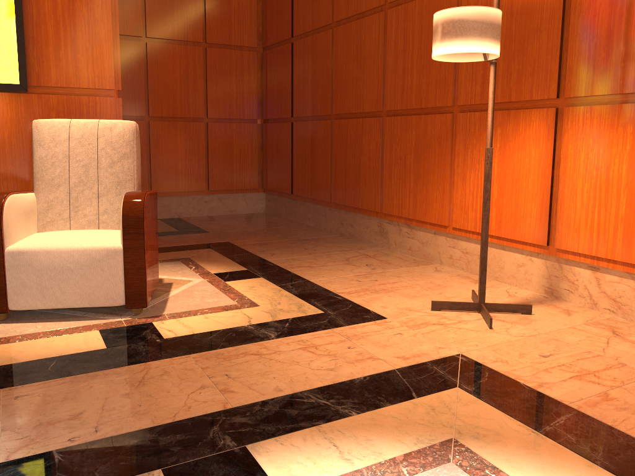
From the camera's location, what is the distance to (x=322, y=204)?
5.27 m

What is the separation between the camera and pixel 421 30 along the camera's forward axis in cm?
383

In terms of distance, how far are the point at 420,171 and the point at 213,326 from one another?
79.5 inches

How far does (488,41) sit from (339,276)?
171 centimetres

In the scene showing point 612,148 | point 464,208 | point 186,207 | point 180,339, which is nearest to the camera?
point 180,339

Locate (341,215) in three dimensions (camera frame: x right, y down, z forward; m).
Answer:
(0.22, -0.01, 5.02)

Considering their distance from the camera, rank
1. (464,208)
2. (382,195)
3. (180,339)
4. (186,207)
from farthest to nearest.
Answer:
(186,207) → (382,195) → (464,208) → (180,339)

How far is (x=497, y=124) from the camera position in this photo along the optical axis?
129 inches

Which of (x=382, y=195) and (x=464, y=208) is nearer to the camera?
(x=464, y=208)

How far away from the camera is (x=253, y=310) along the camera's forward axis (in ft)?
9.19

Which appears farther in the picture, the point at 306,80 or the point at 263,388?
the point at 306,80

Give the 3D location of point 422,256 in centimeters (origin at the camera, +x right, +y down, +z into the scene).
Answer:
(77, 30, 405)

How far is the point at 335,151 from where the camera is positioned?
4947 mm

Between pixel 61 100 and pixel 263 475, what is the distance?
2781 millimetres

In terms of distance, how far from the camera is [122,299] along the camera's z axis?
105 inches

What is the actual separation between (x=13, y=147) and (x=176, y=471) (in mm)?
2574

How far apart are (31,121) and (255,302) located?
1.77m

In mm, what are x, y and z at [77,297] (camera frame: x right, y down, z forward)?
(-1146, 387, 2621)

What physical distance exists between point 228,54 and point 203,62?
0.31m

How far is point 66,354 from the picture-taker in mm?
2210

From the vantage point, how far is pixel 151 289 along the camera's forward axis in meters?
2.85

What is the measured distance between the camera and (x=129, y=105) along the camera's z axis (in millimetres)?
5632
